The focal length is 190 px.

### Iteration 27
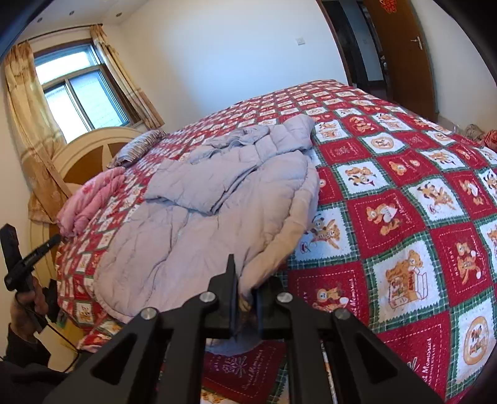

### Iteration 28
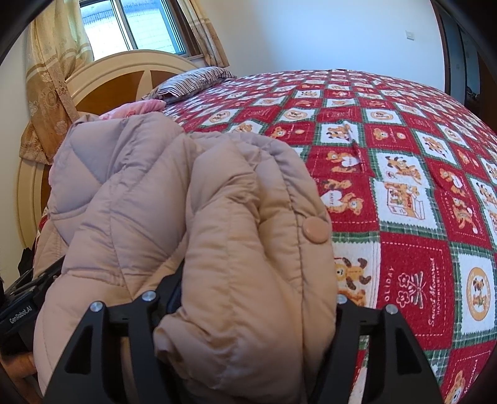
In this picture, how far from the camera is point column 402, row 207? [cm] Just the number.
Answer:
14
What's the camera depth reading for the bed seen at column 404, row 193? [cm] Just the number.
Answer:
15
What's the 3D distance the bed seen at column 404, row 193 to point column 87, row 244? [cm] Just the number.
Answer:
29
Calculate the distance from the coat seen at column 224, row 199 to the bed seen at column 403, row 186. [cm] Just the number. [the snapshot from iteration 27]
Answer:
30
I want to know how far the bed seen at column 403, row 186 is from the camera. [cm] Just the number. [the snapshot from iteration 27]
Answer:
21
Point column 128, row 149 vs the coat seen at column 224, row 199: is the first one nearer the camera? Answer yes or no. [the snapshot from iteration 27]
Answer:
no
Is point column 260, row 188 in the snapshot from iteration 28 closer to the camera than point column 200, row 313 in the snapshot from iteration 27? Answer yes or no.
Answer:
no
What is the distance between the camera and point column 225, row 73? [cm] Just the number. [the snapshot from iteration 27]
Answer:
185
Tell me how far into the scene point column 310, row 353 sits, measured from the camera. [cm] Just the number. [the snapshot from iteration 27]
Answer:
4
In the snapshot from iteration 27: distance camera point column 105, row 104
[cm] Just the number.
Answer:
153
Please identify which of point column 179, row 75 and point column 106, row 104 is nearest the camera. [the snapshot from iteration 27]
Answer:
point column 106, row 104
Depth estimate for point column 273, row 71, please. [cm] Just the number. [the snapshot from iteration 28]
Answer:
159
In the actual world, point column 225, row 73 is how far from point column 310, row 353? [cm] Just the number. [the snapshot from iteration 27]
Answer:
251
